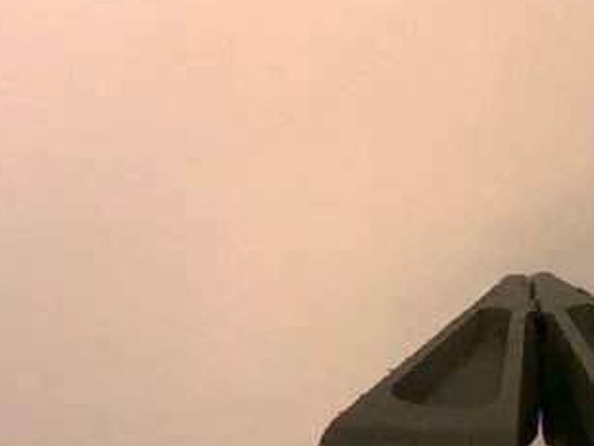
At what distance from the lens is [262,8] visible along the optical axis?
0.541 meters

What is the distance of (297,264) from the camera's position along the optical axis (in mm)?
463

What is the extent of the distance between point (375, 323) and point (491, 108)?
150 millimetres

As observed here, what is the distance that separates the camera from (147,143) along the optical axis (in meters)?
0.507

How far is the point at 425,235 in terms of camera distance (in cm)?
45.9

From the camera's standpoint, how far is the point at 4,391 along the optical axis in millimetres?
454

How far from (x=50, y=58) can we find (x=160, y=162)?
105 millimetres

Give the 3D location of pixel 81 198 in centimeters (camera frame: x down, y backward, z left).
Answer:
(-1.4, -49.6, 11.5)

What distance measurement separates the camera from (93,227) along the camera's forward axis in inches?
19.20

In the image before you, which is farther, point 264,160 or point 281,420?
point 264,160

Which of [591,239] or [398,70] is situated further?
[398,70]

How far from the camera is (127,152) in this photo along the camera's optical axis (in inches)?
19.93

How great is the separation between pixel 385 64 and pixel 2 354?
261mm

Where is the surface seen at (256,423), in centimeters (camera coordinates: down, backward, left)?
(9.8, -43.0, 1.7)

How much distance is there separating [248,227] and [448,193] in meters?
0.112

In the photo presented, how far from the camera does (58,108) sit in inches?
20.67

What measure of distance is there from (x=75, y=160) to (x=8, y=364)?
0.118 metres

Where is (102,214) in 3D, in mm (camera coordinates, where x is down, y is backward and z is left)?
(-6, -491, 103)

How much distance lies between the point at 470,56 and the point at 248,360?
0.737 feet

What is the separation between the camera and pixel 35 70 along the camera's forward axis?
0.539 meters
